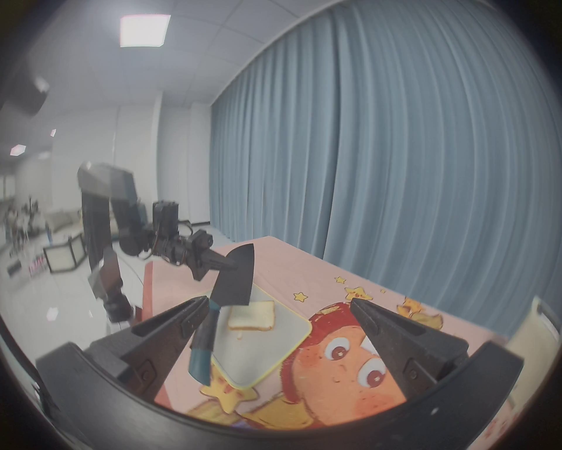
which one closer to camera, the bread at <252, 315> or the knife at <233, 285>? Pretty sure it's the knife.
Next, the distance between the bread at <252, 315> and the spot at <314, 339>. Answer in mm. I get 136 millimetres.
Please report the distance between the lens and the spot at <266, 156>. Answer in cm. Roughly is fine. Approximately 150 centimetres.
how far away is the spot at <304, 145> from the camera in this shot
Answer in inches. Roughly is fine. Depth: 45 inches.
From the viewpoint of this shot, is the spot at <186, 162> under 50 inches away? No.
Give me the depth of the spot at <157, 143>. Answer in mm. Close to 2071 millimetres.
